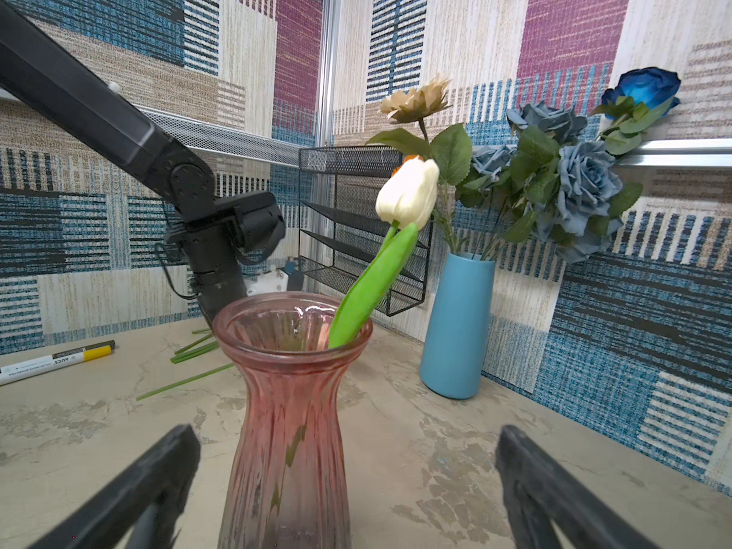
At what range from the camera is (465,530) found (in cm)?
31.6

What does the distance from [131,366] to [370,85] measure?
2.473 ft

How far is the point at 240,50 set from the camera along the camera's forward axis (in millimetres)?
693

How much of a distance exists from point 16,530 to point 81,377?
0.24 meters

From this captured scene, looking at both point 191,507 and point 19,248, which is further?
point 19,248

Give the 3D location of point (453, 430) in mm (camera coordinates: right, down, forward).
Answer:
(122, 207, 451)

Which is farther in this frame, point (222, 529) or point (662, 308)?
point (662, 308)

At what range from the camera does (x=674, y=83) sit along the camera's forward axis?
1.305ft

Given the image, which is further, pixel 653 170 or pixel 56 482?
pixel 653 170

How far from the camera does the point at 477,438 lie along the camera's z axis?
44.2 cm

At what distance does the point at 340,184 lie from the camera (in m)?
0.83

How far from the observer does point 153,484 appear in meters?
0.07

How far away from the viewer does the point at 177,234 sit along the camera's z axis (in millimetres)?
342

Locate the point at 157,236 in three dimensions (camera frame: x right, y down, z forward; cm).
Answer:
(-46.4, -8.0, 65.4)

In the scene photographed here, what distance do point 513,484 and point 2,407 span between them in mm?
591

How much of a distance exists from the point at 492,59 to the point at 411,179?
1.729 ft

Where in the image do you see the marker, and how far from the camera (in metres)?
[54,364], 0.445 metres

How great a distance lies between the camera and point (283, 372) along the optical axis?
0.519ft
